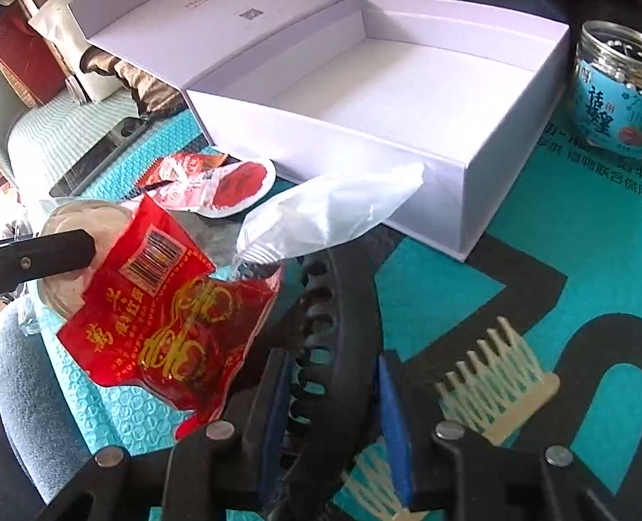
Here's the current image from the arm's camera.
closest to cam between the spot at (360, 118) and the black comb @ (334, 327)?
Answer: The closer one is the black comb @ (334, 327).
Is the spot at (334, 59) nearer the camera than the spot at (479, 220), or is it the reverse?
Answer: The spot at (479, 220) is nearer.
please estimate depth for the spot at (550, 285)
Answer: Approximately 154 millimeters.
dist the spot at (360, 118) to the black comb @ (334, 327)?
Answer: 187 millimeters or so.
